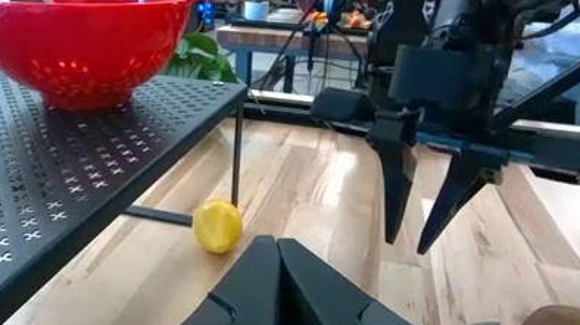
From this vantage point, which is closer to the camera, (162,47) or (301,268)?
(301,268)

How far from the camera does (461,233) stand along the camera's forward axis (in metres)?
0.47

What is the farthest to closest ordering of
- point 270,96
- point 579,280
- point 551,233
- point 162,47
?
point 270,96 → point 551,233 → point 579,280 → point 162,47

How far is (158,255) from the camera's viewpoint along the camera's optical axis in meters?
0.39

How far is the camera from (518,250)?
0.46m

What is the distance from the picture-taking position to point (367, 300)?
0.243 feet

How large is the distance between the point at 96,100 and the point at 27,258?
17.8cm

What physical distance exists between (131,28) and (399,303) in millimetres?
270

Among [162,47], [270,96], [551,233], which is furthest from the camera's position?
[270,96]

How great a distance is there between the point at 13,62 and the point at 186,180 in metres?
0.26

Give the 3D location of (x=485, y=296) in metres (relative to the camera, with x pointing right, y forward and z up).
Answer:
(0.150, 0.386, -0.105)

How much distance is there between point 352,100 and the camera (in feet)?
1.19

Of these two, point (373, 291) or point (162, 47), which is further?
point (373, 291)

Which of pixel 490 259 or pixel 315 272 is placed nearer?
pixel 315 272

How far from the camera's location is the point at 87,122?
0.936ft

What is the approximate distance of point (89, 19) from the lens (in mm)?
258

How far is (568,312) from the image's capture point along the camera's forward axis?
1.021 ft

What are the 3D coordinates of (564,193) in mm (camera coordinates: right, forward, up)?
(314, 588, -37)

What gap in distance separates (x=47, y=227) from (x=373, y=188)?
0.42 m

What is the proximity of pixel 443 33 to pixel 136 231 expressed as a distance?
0.963ft

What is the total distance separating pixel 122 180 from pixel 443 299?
0.27m

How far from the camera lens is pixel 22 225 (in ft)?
0.55

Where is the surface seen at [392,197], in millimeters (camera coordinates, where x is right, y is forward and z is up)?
(71, 350, -26)
